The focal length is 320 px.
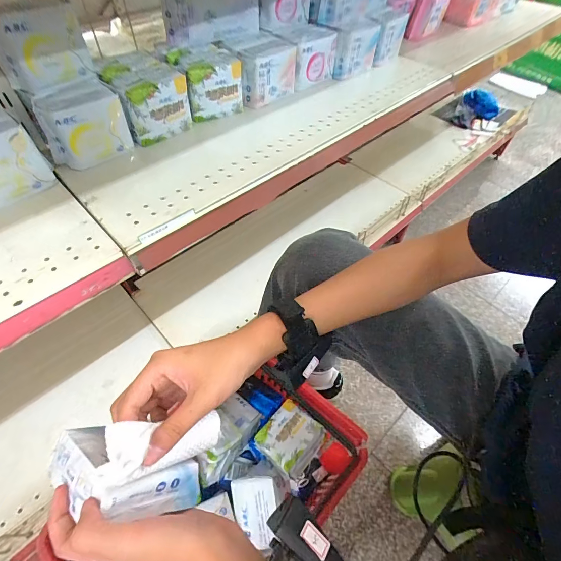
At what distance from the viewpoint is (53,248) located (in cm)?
38.1

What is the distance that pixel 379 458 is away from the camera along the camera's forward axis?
71.8 centimetres

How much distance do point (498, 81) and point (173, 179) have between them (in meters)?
1.721

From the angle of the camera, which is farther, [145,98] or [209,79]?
[209,79]

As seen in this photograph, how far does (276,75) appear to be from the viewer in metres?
0.571

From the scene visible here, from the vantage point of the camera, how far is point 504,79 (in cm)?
148.8

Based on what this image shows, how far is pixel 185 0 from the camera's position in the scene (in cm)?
50.2

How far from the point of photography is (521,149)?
4.640 feet

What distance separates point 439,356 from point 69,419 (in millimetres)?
631

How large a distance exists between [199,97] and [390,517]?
34.34 inches

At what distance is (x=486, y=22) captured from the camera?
87.6cm

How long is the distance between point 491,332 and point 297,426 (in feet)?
2.061

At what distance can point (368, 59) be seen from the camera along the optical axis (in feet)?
2.243

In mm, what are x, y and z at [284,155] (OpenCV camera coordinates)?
(7, -198, 512)

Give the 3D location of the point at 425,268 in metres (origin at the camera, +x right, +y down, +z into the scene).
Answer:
(0.156, -0.013, 0.350)

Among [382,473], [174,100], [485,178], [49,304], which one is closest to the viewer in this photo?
[49,304]

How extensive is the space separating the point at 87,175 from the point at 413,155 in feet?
3.081

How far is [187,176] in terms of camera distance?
1.526 ft

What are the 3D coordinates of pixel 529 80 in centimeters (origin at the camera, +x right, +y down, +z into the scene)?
(119.1, -95.3, 154.5)

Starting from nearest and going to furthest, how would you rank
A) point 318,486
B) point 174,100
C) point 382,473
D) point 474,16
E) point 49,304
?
point 49,304, point 174,100, point 318,486, point 382,473, point 474,16

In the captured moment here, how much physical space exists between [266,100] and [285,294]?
1.275 ft

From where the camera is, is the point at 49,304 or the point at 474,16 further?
the point at 474,16

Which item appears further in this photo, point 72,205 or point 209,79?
point 209,79
